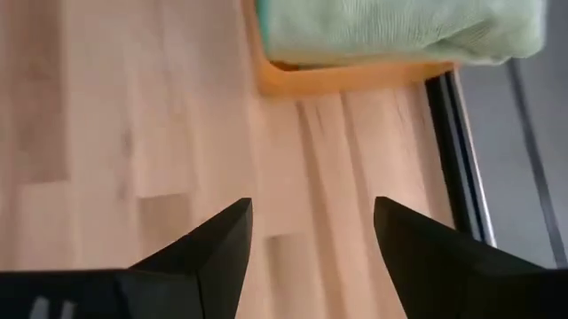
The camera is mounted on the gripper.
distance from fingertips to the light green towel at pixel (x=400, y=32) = 13.3 centimeters
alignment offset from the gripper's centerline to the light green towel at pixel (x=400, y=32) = right by 5.7 centimeters / up by 6.8 centimeters
